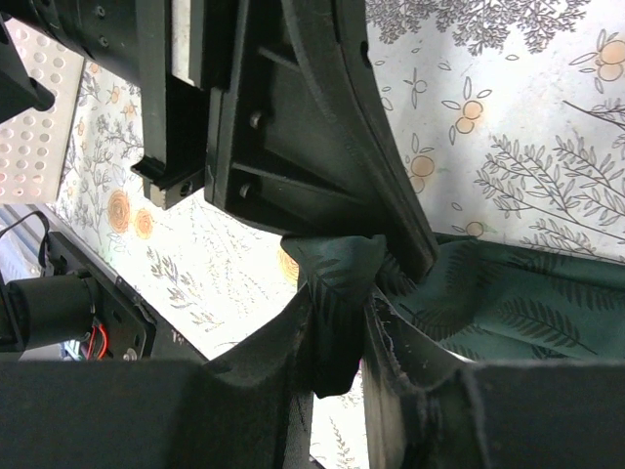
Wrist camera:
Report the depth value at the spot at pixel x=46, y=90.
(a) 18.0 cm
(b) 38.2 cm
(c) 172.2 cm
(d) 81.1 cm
a
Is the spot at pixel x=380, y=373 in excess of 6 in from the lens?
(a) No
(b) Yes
a
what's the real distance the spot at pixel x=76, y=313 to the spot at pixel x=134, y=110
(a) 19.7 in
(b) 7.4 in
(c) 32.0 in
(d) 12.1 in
b
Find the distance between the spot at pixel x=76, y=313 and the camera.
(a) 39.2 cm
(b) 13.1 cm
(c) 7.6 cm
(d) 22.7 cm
a
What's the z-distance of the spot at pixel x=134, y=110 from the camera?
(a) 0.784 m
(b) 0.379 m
b
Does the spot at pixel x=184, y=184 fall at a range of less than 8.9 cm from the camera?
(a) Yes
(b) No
b
